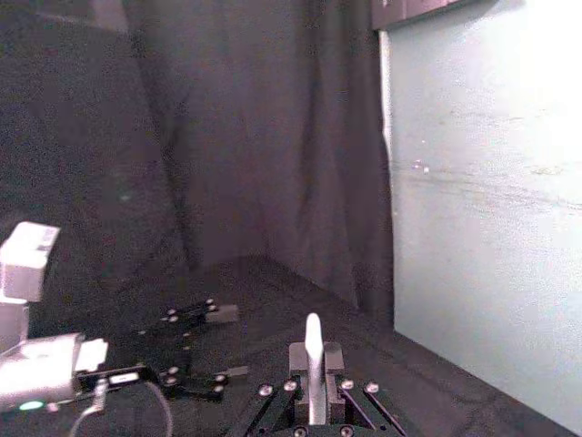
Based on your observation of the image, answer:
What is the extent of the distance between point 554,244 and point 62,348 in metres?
0.702

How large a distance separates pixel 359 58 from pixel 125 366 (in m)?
0.714

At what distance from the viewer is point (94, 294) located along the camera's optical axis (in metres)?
0.728

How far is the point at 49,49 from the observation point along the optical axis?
0.592m

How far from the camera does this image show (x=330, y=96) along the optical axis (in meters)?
0.788

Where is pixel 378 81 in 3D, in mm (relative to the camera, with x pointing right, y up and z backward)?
(192, 299, -777)

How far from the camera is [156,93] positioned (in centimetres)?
68.1

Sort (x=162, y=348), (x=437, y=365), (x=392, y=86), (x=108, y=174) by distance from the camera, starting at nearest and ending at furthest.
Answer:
1. (x=162, y=348)
2. (x=437, y=365)
3. (x=108, y=174)
4. (x=392, y=86)

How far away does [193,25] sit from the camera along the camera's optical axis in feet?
2.213

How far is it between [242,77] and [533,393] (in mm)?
849

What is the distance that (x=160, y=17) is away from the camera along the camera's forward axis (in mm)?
648

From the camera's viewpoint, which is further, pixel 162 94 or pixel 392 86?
pixel 392 86

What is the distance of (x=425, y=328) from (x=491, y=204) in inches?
14.25

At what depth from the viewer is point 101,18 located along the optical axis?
24.02 inches

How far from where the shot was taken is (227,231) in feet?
2.722

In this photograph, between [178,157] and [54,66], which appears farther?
[178,157]

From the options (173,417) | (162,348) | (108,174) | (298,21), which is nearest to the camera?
(162,348)

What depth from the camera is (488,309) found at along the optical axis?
71.9 centimetres

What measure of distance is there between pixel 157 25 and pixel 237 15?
15.4cm

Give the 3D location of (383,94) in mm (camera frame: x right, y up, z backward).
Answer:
(206, 276, -792)

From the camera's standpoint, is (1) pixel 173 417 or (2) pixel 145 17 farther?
(2) pixel 145 17

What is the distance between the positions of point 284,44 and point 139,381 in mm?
668

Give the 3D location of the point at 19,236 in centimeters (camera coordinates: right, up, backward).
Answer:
(-18.1, -1.2, -23.7)
